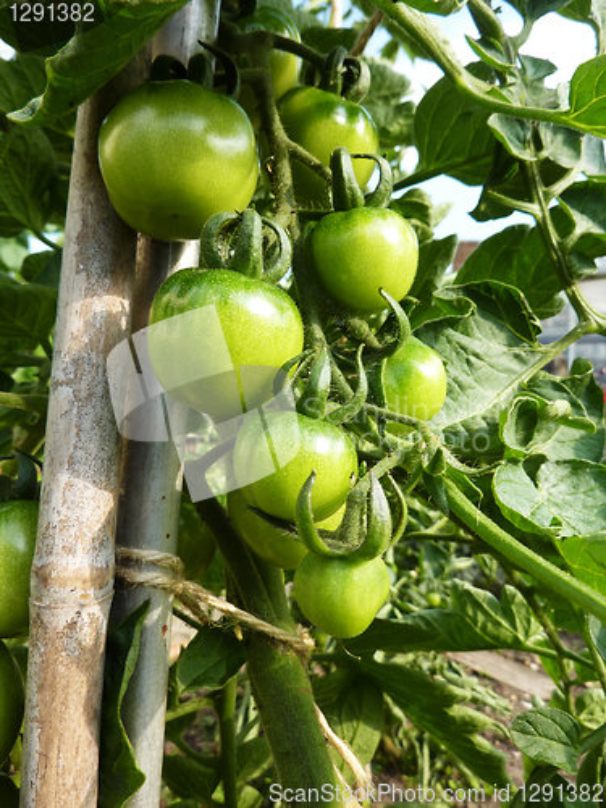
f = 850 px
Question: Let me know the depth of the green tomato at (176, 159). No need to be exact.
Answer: 26 centimetres, roughly.

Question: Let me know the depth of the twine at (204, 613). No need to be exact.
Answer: 32 centimetres, roughly.

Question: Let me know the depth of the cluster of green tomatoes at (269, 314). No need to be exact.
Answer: 24 centimetres, roughly.

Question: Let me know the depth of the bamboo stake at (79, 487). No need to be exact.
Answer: 27 centimetres, roughly.

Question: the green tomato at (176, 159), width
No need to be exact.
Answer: Best guess: 5 centimetres.

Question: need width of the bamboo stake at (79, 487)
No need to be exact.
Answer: The bamboo stake at (79, 487): about 2 centimetres.

